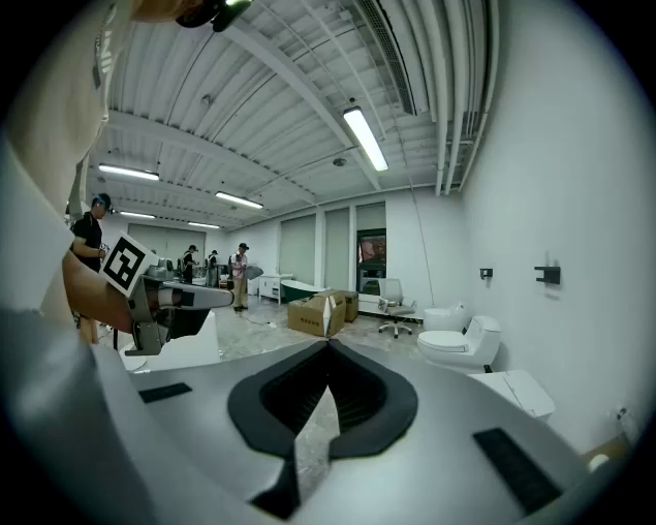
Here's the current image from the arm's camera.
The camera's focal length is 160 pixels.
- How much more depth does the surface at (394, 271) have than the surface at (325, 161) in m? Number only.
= 0.52
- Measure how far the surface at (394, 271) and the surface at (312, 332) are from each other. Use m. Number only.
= 1.93
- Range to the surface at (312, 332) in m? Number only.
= 2.28
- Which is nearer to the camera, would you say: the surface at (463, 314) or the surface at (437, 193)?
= surface at (463, 314)
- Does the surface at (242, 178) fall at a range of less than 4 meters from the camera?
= yep
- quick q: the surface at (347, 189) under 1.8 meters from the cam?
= nope
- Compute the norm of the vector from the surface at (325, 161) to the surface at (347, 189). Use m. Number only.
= 1.10
